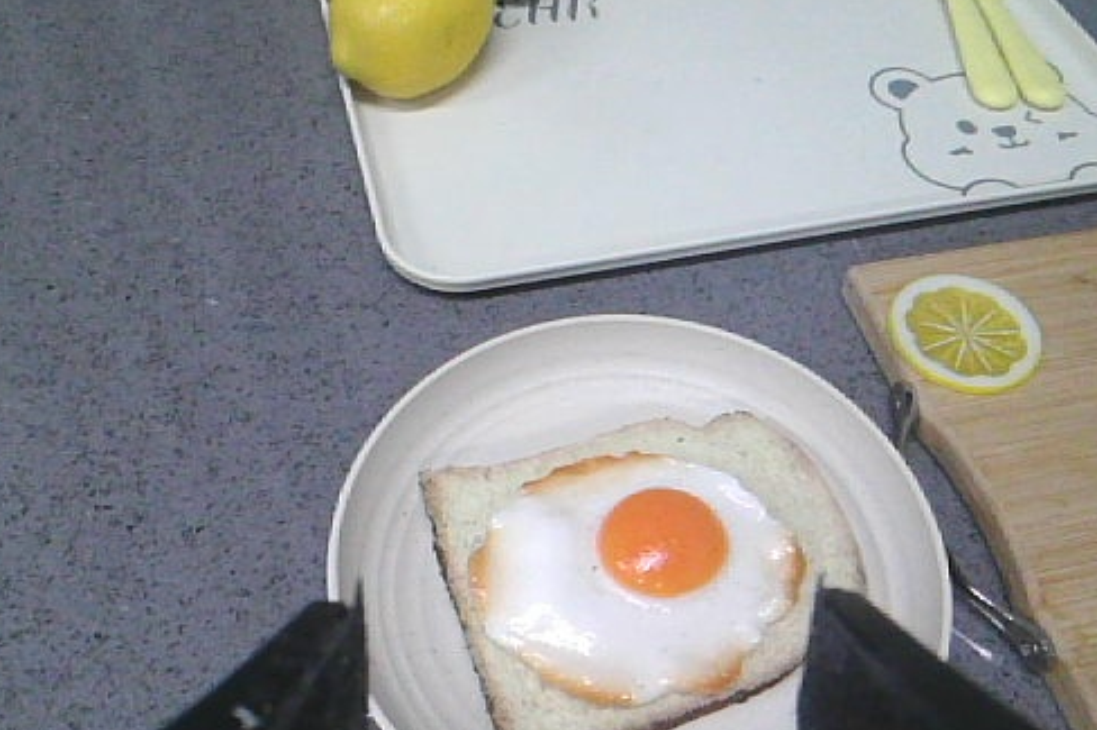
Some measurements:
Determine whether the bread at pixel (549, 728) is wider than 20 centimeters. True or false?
false
